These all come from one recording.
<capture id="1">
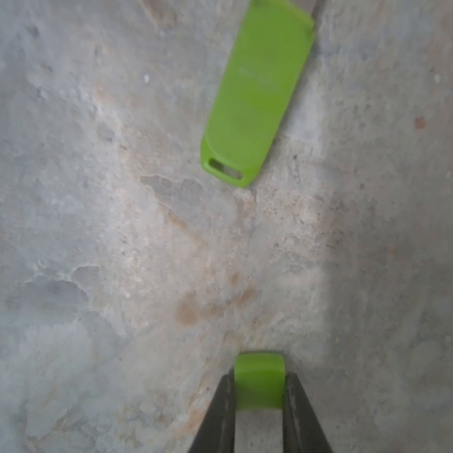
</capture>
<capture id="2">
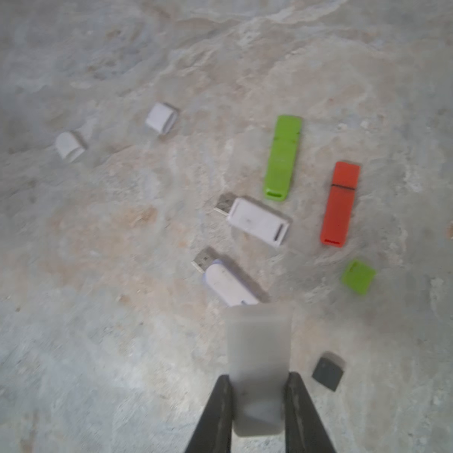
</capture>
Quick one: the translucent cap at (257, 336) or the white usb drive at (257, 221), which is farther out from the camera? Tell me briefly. The white usb drive is further away.
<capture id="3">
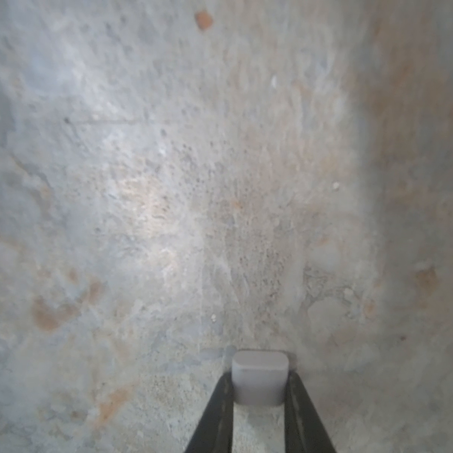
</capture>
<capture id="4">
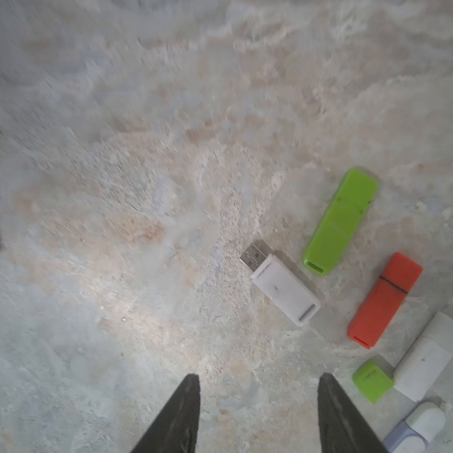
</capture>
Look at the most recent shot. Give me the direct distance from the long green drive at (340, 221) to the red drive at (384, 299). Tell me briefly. Best guess: 0.052 m.
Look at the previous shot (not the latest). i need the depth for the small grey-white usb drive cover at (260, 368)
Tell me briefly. Somewhere near 0.087 m.
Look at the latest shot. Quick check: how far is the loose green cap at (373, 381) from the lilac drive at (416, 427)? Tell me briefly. I'd say 0.041 m.
